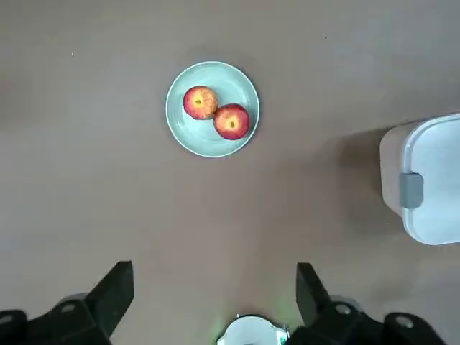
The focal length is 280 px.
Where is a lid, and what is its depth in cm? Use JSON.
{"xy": [430, 176], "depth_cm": 48.7}
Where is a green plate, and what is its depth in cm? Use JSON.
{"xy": [198, 136], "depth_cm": 61.8}
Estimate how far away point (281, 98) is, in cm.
60.6
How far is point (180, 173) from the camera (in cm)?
64.7
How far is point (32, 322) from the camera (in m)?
0.099
